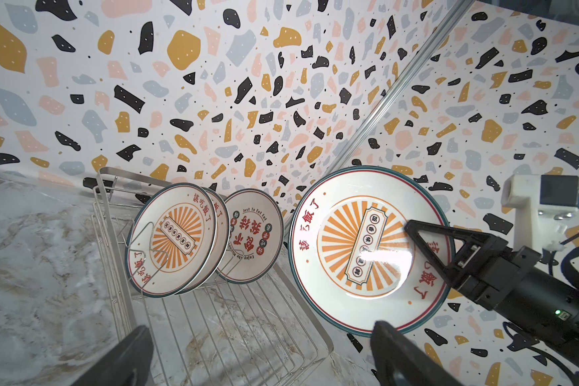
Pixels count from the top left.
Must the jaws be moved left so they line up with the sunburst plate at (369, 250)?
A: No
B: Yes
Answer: A
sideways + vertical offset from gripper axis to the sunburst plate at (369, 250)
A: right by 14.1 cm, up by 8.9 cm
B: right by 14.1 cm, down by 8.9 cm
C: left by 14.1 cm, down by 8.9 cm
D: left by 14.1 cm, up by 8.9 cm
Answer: B
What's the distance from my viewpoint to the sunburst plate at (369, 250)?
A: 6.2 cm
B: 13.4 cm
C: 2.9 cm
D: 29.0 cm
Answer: D
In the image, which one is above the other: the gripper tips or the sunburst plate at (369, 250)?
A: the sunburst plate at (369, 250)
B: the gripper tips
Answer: A
